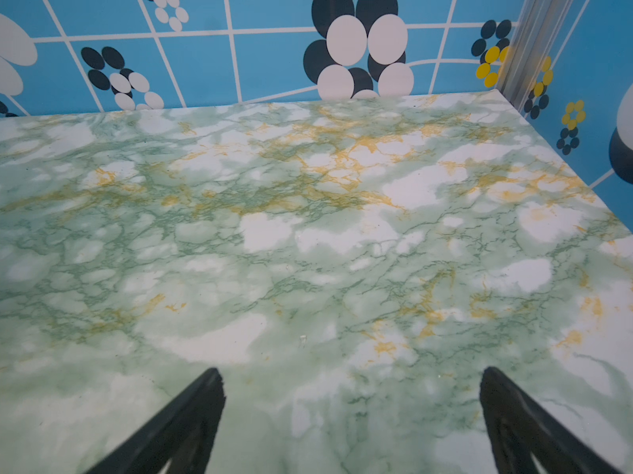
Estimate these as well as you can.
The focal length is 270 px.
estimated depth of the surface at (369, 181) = 26 cm
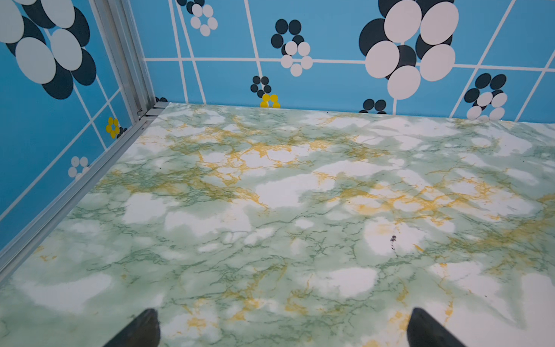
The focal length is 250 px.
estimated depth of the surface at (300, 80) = 46 cm
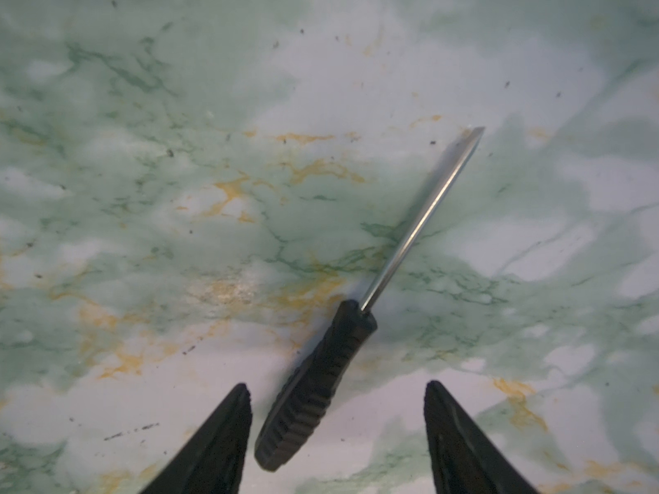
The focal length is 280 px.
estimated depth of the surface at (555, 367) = 12 cm
